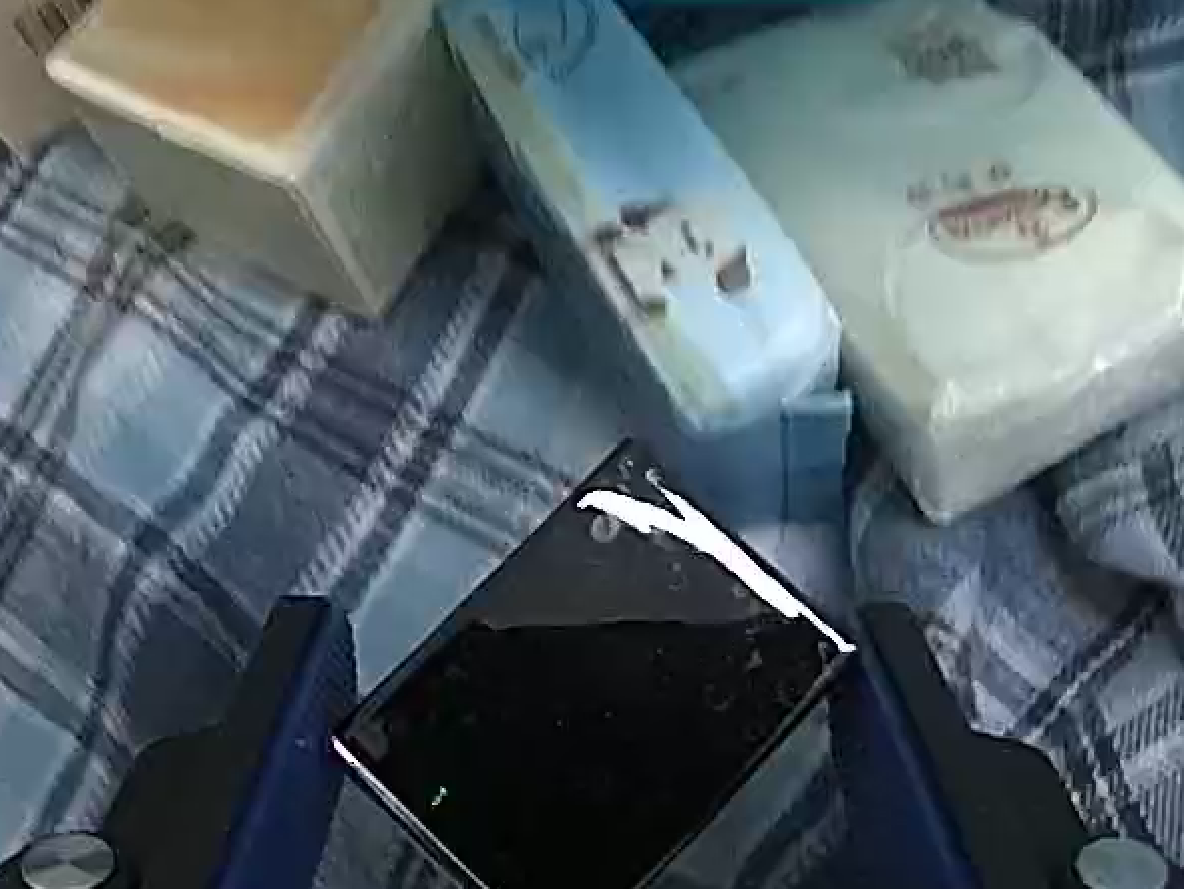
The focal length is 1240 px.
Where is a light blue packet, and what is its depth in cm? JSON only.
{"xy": [648, 216], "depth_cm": 14.7}
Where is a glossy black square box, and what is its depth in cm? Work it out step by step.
Location: (587, 739)
Endpoints: (439, 859), (746, 552)
Size in the image = √((746 − 439)² + (859 − 552)²) = 434 px
True size ≈ 4.1 cm
Distance from the camera = focal length × true size ÷ size in the image = 1240 × 4.1 ÷ 434 = 11.7 cm
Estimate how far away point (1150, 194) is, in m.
0.145
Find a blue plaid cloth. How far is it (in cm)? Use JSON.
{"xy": [185, 497], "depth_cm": 17.6}
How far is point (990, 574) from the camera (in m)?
0.160
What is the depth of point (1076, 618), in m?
0.153
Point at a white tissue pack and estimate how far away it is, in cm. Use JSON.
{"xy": [990, 236], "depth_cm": 14.3}
